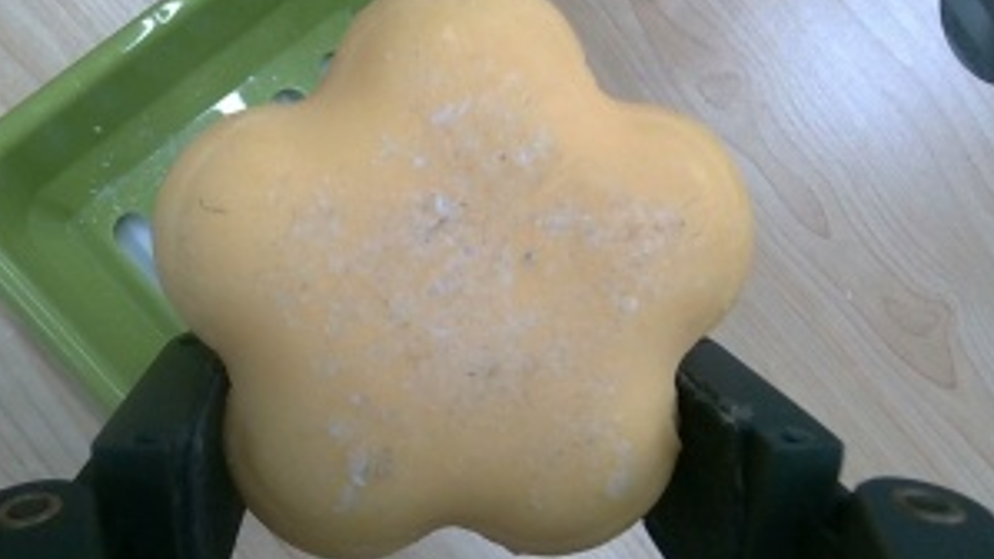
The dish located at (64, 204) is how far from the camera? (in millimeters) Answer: ~162 millimeters
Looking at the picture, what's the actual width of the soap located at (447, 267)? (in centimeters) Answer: ~6.3 centimeters
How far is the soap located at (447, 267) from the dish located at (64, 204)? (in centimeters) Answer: ~12.1 centimeters
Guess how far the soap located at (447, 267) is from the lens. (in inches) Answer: ~2.9 inches
